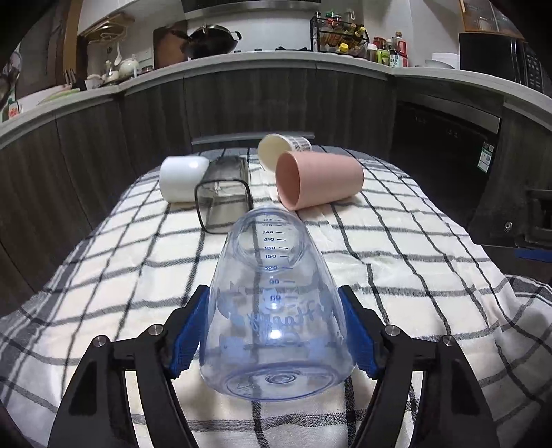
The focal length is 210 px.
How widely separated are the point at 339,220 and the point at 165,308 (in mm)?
214

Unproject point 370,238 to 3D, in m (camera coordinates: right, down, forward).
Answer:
(0.109, 0.005, 0.223)

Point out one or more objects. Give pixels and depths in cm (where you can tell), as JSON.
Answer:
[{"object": "patterned paper cup", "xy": [283, 148]}, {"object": "clear plastic cup", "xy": [276, 310]}, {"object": "pink cup", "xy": [317, 183], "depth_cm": 23.5}, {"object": "smoked square cup", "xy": [224, 200], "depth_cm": 28.7}, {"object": "checked cloth", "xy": [414, 269], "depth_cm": 18.2}, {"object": "white cup", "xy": [181, 183], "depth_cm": 25.5}]

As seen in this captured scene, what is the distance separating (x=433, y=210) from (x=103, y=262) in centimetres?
47.8

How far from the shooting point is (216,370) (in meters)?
0.066

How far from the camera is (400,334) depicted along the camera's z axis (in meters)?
0.067

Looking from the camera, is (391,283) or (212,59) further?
(212,59)

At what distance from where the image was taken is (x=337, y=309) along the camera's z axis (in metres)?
0.087

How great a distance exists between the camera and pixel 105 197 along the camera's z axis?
74.5cm

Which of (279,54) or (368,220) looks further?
(279,54)

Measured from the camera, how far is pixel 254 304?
0.266 ft

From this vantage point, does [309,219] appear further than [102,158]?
No

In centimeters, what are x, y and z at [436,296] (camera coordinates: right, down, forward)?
(15.5, 5.9, 15.2)

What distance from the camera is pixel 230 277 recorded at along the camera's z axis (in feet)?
0.324

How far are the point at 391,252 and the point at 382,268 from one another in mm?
30

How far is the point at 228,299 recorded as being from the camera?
0.287 ft

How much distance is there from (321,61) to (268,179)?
2.527 feet

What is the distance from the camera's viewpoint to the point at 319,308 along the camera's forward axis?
0.082 metres
